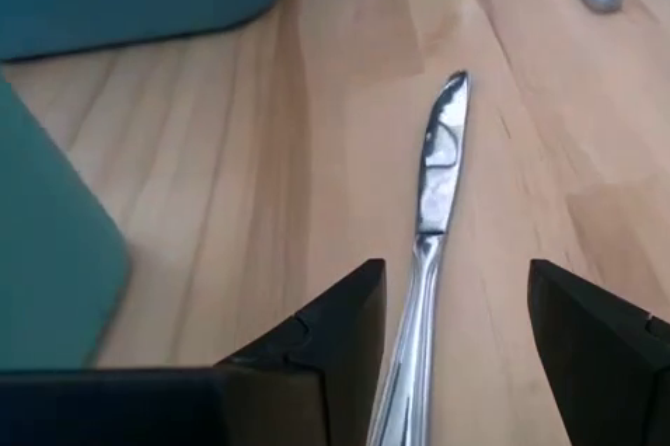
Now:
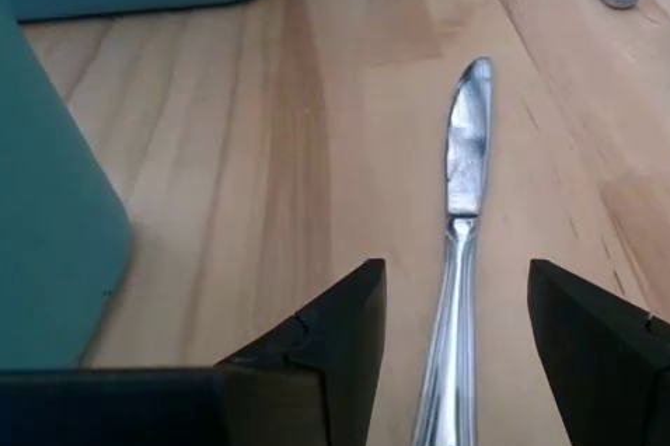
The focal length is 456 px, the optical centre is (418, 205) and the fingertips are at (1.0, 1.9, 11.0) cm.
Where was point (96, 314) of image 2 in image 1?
[94, 330]
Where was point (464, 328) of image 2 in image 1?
[424, 339]
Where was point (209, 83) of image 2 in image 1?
[205, 106]
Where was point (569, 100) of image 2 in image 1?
[545, 109]
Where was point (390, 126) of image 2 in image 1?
[369, 142]
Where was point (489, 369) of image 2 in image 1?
[443, 379]
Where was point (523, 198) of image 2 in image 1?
[491, 209]
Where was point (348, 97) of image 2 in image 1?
[332, 114]
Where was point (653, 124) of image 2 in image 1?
[627, 131]
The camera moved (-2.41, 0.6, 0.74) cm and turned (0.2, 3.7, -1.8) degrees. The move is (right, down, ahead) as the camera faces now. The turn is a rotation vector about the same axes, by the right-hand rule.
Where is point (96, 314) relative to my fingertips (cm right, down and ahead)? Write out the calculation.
Match in image 1: (94, 330)
Lens distortion: small
With the camera's turn undone = (94, 330) rotated by (-0.2, -3.7, 1.8) degrees = (43, 327)
Parallax in x = 43 − 96 = -53 px
Pixels from centre = 43 − 418 = -375 px
Depth = (focal length × move right − pixels from centre × move ahead) / parallax = (456 × (-2.41) − (-375) × 0.74) / (-53) = (-1098.96 − (-277.5)) / (-53) = -821.46 / (-53) = 15.5 cm
Right of the camera ≈ -11.1 cm
Down from the camera ≈ 3.8 cm
From the fingertips = (right, down, depth) − fingertips = (-11.1, 3.8, 15.5) − (1.0, 1.9, 11.0) = (-12.1, 1.9, 4.5) cm
Between the fingers? no
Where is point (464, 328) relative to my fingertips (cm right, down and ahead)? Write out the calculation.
Match in image 1: (424, 339)
Lens distortion: small
With the camera's turn undone = (424, 339) rotated by (-0.2, -3.7, 1.8) degrees = (390, 341)
Parallax in x = 390 − 464 = -74 px
Pixels from centre = 390 − 418 = -28 px
Depth = (focal length × move right − pixels from centre × move ahead) / parallax = (456 × (-2.41) − (-28) × 0.74) / (-74) = (-1098.96 − (-20.72)) / (-74) = -1078.24 / (-74) = 14.6 cm
Right of the camera = (x − centre x) × depth / focal length = (464 − 418) × 14.6 / 456 = 1.5 cm
Down from the camera = (y − centre y) × depth / focal length = (328 − 205) × 14.6 / 456 = 3.9 cm
From the fingertips = (right, down, depth) − fingertips = (1.5, 3.9, 14.6) − (1.0, 1.9, 11.0) = (0.5, 2.0, 3.6) cm
Between the fingers? no
